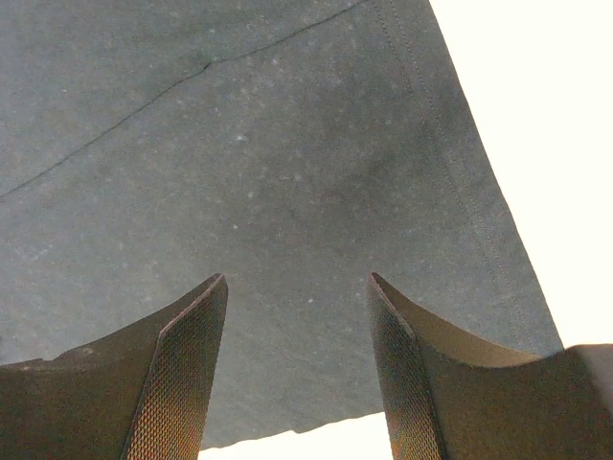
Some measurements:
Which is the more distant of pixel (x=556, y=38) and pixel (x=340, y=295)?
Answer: It's pixel (x=340, y=295).
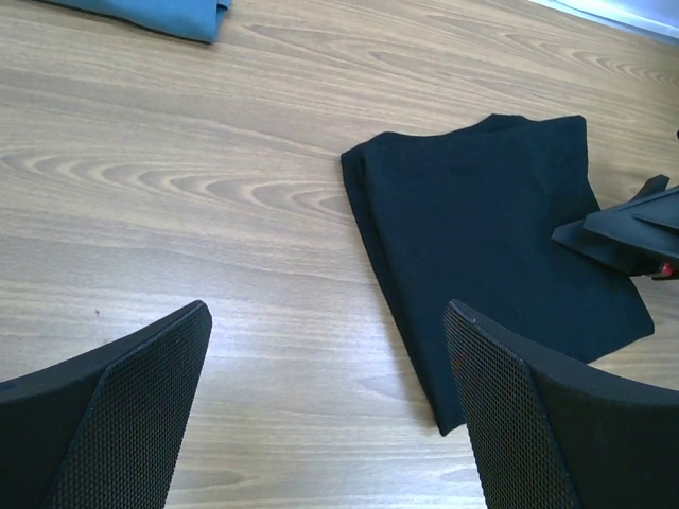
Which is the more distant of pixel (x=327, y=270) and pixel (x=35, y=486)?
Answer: It's pixel (x=327, y=270).
